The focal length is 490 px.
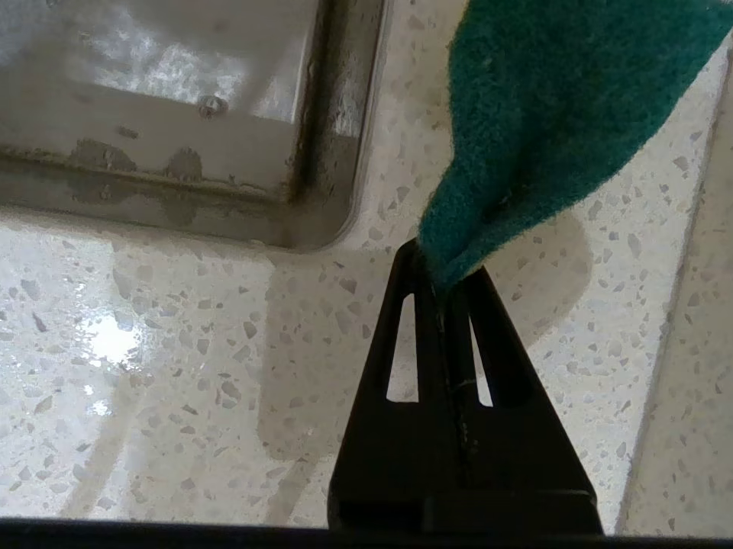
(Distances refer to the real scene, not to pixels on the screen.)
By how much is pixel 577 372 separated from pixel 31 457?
0.151 m

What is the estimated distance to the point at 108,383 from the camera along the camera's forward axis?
126 mm

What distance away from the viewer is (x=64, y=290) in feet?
0.401

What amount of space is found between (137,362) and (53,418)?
24 millimetres

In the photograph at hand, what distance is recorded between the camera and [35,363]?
0.123 meters

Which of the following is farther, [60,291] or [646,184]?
[646,184]

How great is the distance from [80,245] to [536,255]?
0.121 m

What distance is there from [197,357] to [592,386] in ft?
0.383

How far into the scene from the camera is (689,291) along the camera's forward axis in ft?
0.475

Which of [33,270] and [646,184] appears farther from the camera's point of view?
[646,184]

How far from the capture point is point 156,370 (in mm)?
128

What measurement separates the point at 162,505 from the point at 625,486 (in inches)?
5.48

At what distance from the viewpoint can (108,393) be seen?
12.7 cm

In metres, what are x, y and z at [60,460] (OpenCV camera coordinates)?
(-0.077, 0.047, 0.127)

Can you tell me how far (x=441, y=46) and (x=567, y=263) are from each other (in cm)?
7.2

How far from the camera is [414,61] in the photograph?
13.2 centimetres

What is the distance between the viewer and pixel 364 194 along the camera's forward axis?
134mm

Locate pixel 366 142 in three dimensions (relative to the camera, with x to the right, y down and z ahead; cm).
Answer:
(0.0, -3.5, 13.3)

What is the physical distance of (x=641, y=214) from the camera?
0.485 feet

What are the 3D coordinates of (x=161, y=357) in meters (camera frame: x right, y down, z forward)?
(-0.052, 0.021, 0.128)
